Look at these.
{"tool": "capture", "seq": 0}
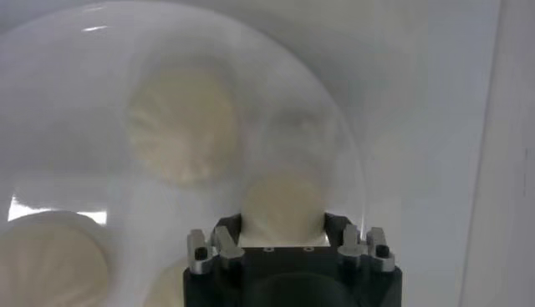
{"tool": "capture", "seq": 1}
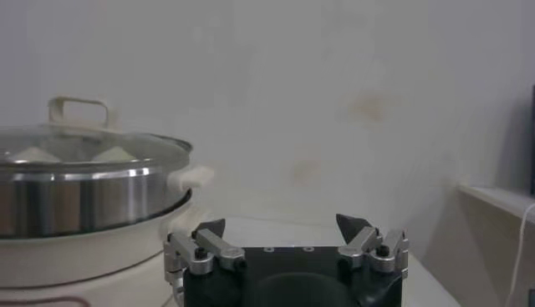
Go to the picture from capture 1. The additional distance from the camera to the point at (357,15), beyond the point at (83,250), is 36.6 centimetres.
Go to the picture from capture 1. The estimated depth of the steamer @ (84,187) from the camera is 27.1 centimetres.
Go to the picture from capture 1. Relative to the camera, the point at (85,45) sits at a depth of 67.2 centimetres.
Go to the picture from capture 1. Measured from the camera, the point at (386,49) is 65.5 centimetres away.
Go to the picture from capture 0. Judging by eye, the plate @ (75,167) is 18.8 centimetres from the camera.
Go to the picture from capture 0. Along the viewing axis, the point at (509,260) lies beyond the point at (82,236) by 10.8 centimetres.
